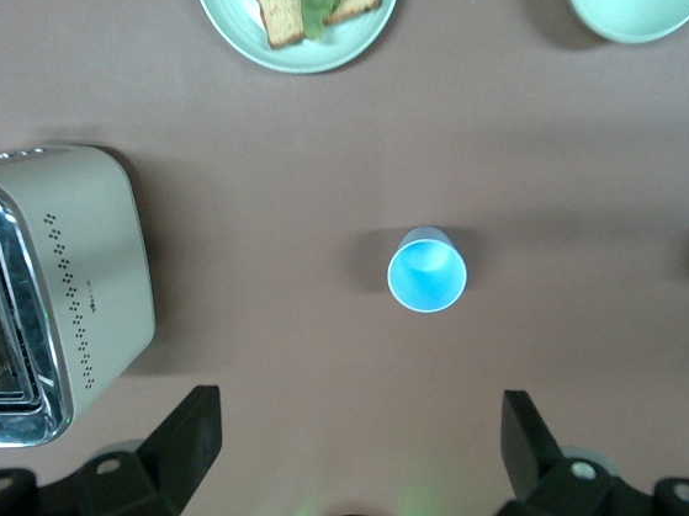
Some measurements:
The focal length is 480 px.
Rotate the picture 90 degrees clockwise: which edge, bottom or top, is the toaster at x=74, y=319 now closer to?
top

If this image were projected onto a thin translucent screen, which side of the blue cup at x=428, y=272 would the toaster at x=74, y=319 seem to be on, left or right, to someone standing beside the projector?
left

